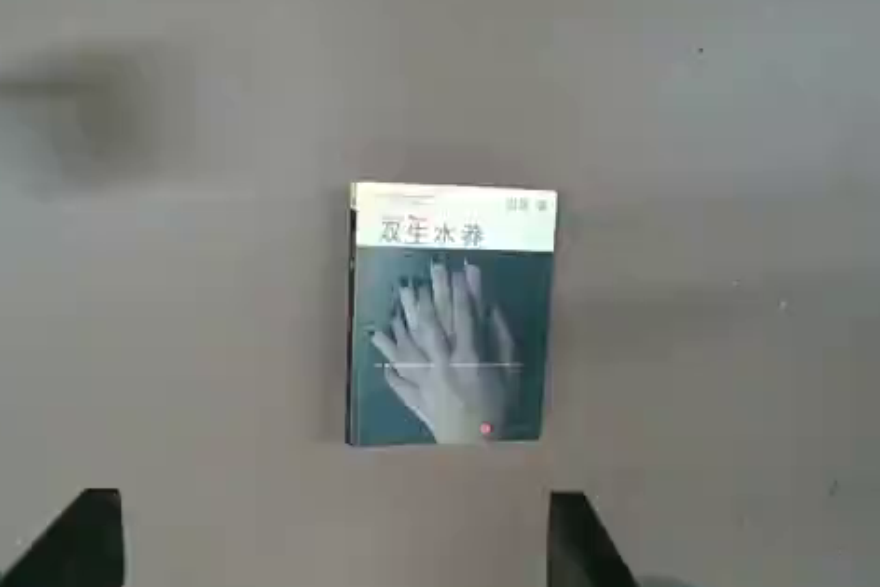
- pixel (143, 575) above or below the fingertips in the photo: Below.
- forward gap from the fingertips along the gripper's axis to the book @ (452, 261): 0.429 meters.
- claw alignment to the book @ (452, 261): Right: 0.060 meters / up: 0.001 meters.
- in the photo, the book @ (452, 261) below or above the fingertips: Above.
